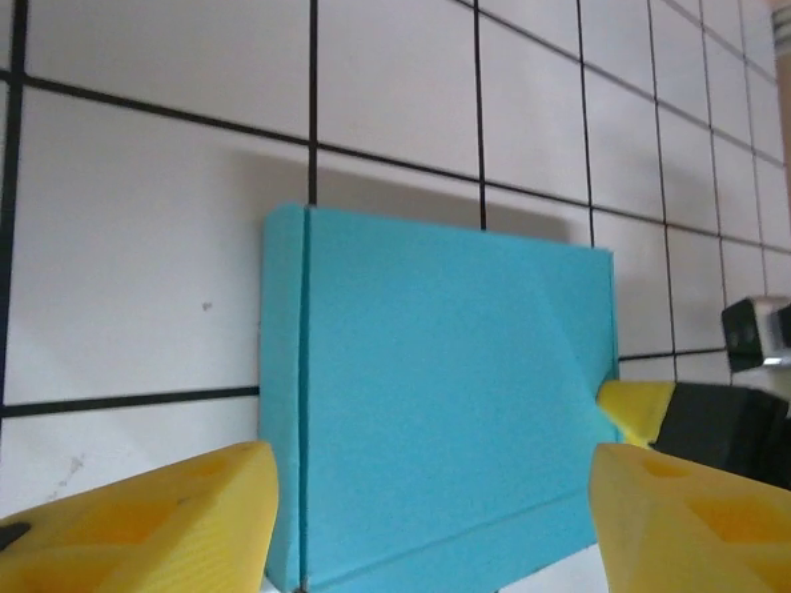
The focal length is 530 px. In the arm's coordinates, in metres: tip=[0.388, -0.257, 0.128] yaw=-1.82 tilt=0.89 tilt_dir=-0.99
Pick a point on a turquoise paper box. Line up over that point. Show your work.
Turquoise paper box: at (436, 359)
Spot straight below the gripper: (209, 411)
Offset right in the image ≈ 0.080 m
Offset up in the image ≈ 0.018 m
Image right, in the arm's axes = (cos(yaw), sin(yaw)) = (cos(-1.82), sin(-1.82)) = (-0.247, -0.969)
Image up, in the arm's axes = (-sin(yaw), cos(yaw)) = (0.969, -0.247)
Move = offset right × image right + offset up × image up = 0.080 × (-0.247, -0.969) + 0.018 × (0.969, -0.247) = (-0.002, -0.082) m
New position = tip + move = (0.388, -0.257) + (-0.002, -0.082) = (0.386, -0.339) m
Distance to move = √((-0.002)² + (-0.082)²) = 0.082 m
Lined up to begin with (within 0.02 m)? 0.082 ≥ 0.02, so no
